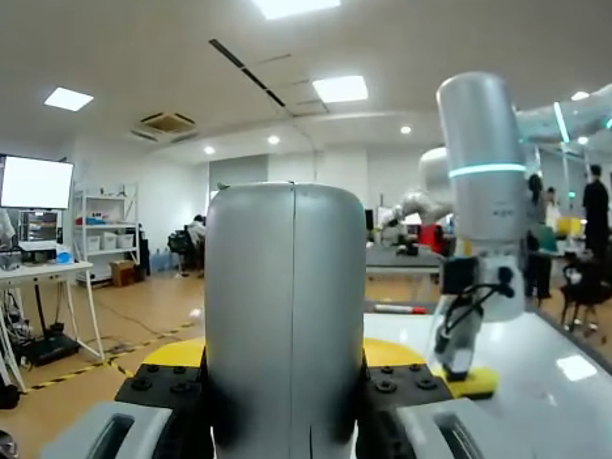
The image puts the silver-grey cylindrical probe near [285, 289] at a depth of 0.07 meters.
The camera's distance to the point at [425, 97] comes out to 3.11 meters.
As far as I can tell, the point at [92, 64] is 1.77 meters from the camera.
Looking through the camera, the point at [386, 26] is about 1.83 meters away.
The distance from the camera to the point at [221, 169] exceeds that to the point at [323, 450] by 5.45 meters.
